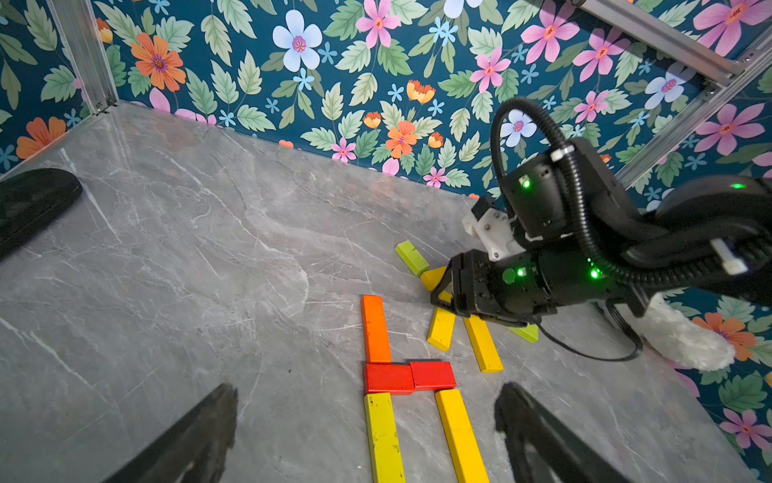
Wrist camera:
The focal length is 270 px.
what's the side-to-side gap from the fingers to the dull yellow block near (486,353)
Use a full sentence.
Answer:
The left/right gap between the gripper fingers and the dull yellow block near (486,353) measures 16.6 centimetres to the right.
Should the jaws be shifted right to match up with the lime green block near (405,250)?
Answer:
Yes
fingertips to the orange bar near (374,319) under 20 centimetres?
Answer:
No
Still short of the dull yellow block near (486,353) after the jaws advance 50 centimetres straight ahead?
Answer:
No
